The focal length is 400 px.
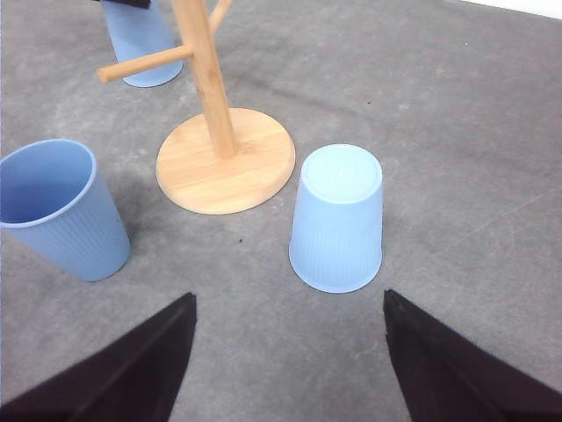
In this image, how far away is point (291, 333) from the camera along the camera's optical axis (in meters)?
0.321

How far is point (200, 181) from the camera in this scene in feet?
1.338

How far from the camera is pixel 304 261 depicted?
0.329 meters

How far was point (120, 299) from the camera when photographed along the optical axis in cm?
34.7

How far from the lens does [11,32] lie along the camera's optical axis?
25.10 inches

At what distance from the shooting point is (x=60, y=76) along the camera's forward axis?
1.818 ft

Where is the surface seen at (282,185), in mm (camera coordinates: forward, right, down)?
(411, -7, -25)

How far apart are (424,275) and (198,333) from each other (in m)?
0.198

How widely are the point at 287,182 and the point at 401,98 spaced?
0.621 ft

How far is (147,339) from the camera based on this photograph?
9.3cm

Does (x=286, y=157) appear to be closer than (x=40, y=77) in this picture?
Yes

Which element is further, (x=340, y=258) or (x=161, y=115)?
(x=161, y=115)

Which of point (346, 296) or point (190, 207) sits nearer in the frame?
point (346, 296)

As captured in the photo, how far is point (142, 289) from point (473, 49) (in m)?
0.512

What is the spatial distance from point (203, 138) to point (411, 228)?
0.794 ft

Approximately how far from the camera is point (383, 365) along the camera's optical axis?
0.303 meters

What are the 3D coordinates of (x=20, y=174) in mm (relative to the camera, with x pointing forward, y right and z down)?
(314, -211, -28)

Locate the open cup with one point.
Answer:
(57, 207)
